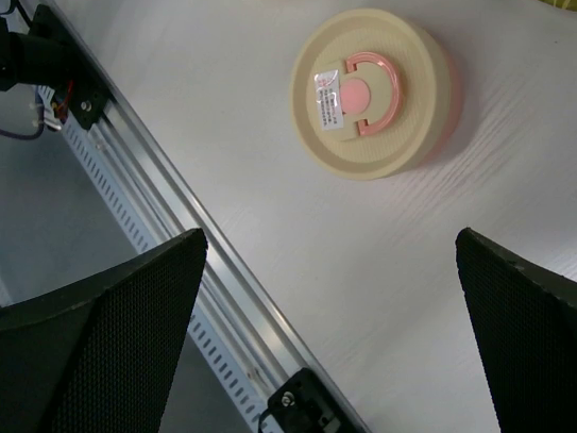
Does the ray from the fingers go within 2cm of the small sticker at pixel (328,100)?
No.
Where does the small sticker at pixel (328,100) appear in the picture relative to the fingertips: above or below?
Above.
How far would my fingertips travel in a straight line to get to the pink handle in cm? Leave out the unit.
16.1
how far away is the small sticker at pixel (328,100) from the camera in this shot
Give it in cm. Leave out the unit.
29.3
